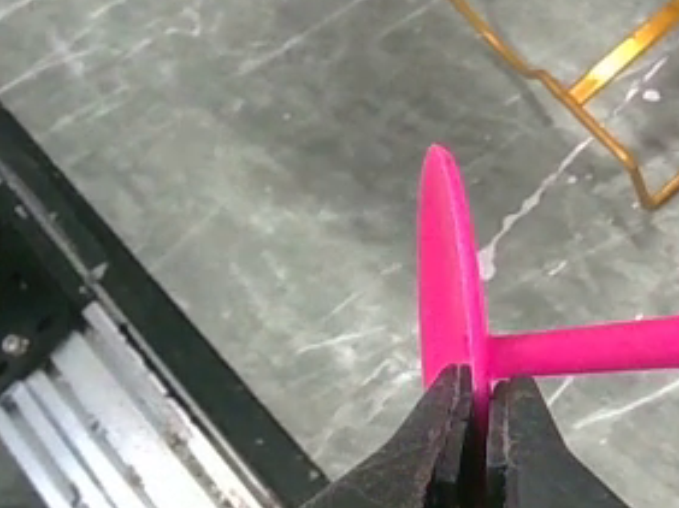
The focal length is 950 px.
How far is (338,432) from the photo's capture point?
0.488 metres

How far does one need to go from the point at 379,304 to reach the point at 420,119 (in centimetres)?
10.6

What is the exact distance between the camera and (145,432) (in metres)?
0.536

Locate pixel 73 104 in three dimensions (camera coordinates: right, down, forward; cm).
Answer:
(-16.2, -9.3, 63.4)

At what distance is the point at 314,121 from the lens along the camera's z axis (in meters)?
0.553

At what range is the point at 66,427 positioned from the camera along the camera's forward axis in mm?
557

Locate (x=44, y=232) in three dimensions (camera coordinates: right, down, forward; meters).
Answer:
(-0.173, -0.013, 0.613)

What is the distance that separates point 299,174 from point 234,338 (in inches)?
3.84

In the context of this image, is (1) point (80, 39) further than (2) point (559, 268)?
Yes

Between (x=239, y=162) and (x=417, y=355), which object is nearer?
(x=417, y=355)

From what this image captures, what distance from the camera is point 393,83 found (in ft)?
1.770

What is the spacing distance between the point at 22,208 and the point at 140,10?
0.143m

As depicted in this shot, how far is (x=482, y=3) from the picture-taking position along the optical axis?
532 millimetres

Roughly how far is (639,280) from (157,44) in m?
0.341

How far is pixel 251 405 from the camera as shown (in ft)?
1.709

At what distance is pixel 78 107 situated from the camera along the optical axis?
0.631 m

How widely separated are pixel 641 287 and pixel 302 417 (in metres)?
0.186

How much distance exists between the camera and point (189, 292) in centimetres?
55.2

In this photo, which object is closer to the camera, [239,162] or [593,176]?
[593,176]

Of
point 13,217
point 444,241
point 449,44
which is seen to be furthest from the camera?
point 13,217

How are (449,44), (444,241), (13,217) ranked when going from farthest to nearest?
1. (13,217)
2. (449,44)
3. (444,241)

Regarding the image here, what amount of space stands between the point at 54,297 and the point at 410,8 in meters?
0.263

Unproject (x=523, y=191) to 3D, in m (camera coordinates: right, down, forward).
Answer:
(0.095, -0.033, 0.485)
